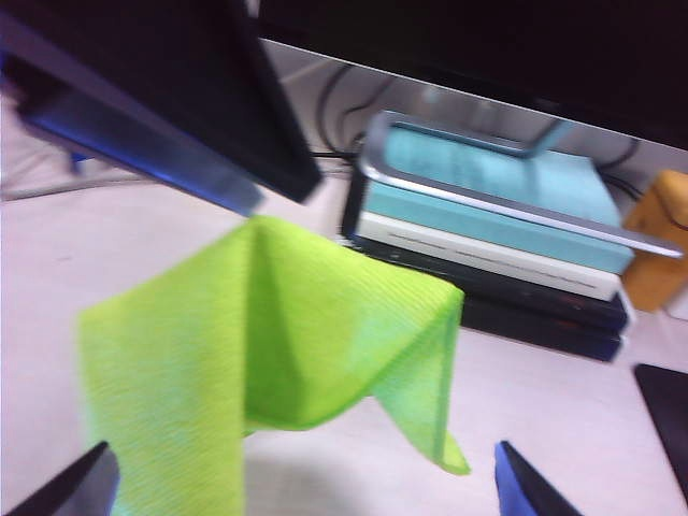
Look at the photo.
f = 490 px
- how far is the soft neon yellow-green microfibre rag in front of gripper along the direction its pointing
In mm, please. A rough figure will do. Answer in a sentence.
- To be level with the soft neon yellow-green microfibre rag, the gripper must still advance 83 millimeters.
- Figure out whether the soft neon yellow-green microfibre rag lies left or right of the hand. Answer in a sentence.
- Compared with the jaws, the soft neon yellow-green microfibre rag is off to the left.
